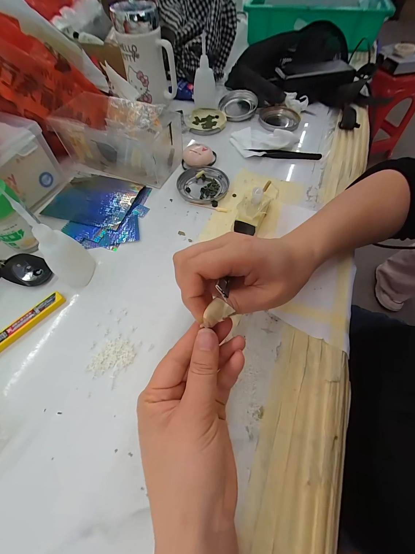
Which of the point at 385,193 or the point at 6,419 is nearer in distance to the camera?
the point at 6,419

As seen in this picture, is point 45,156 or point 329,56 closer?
point 45,156

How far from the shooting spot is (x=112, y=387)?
217 millimetres

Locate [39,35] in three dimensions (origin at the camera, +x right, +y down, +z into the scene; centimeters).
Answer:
(-22.2, -32.0, 29.7)

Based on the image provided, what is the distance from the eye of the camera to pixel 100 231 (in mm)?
307

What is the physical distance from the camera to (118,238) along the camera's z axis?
30.4 cm

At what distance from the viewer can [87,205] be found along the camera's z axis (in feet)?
1.093

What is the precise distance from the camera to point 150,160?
312mm

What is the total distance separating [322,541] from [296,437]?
2.50 inches

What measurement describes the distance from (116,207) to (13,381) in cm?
23.7

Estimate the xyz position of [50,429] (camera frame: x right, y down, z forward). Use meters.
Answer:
(-0.140, 0.136, 0.200)

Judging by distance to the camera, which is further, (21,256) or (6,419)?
(21,256)

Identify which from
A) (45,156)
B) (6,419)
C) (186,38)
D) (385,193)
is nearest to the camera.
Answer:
(6,419)

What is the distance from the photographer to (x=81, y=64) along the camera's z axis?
1.166 feet

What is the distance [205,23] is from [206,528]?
0.762 meters

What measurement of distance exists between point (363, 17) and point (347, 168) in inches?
20.10

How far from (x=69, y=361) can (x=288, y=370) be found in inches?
8.64

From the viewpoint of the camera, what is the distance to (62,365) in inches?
8.91

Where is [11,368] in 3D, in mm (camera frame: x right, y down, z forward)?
(-195, 91, 222)

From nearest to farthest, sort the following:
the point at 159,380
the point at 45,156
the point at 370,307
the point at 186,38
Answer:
the point at 159,380
the point at 45,156
the point at 186,38
the point at 370,307

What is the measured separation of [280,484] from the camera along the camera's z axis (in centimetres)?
17.8

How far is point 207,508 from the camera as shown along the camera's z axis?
0.407ft
